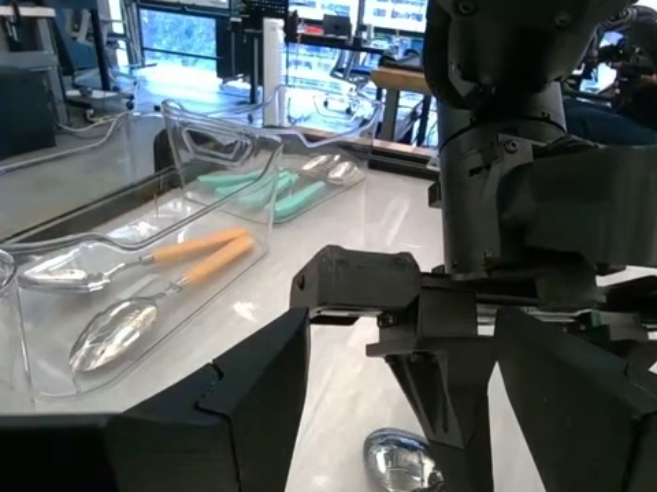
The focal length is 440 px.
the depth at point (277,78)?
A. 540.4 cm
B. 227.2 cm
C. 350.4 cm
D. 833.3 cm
C
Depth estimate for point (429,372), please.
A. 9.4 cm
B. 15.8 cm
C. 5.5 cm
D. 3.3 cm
B
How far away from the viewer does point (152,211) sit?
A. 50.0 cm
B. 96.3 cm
A
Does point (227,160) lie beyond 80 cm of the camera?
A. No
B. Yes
A
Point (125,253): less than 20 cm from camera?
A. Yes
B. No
B
